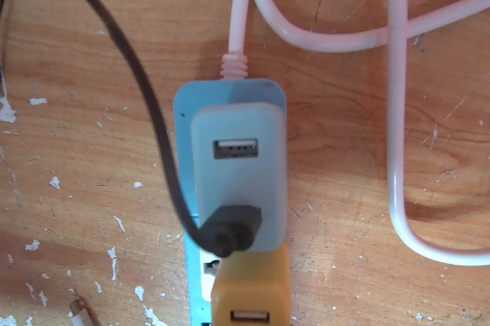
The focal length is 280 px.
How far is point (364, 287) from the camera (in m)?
0.17
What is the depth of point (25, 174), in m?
0.16
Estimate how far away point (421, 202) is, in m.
0.15
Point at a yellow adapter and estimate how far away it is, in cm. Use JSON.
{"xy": [251, 291], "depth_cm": 8.3}
